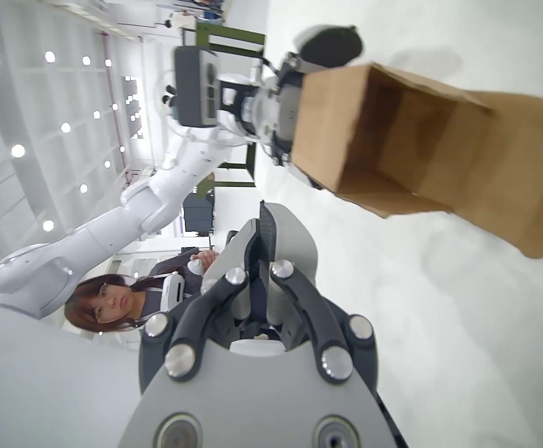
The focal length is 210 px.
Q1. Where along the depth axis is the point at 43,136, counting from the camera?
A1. 366cm

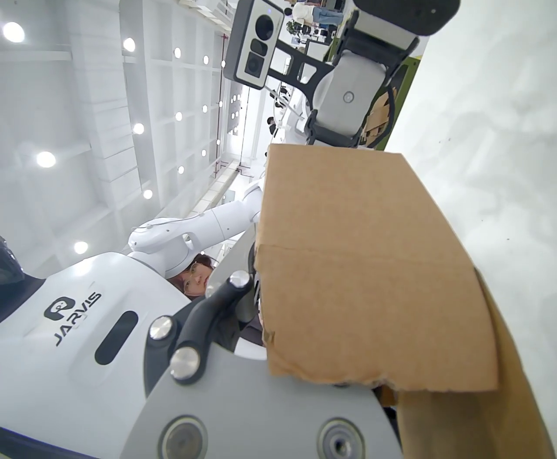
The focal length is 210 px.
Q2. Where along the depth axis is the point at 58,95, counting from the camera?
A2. 298cm

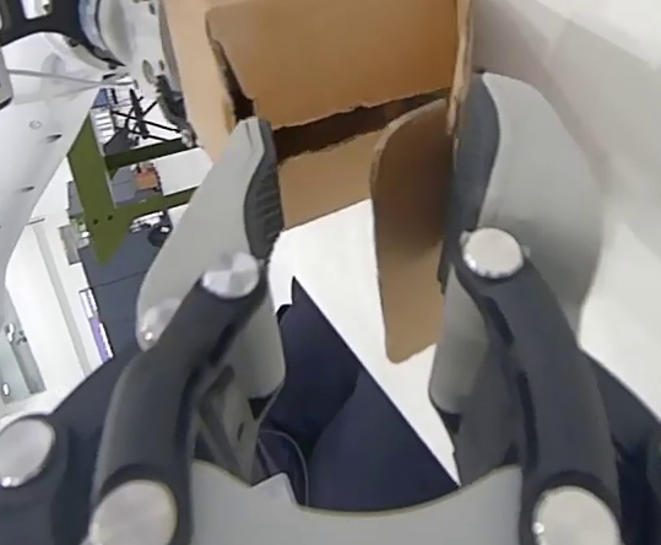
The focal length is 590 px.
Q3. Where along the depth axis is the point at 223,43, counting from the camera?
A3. 15cm

